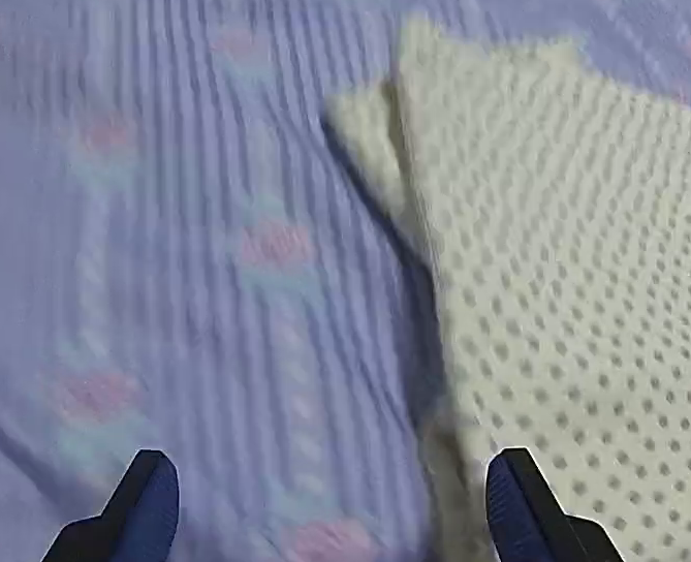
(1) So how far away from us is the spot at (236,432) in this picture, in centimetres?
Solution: 14.9 cm.
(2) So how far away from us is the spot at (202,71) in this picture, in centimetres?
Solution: 21.0 cm.
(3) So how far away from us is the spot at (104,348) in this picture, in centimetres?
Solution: 15.5 cm.
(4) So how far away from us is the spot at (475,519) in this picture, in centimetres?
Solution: 14.0 cm.
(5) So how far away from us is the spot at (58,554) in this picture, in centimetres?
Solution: 8.0 cm.
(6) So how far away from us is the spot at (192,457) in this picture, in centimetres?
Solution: 14.4 cm.
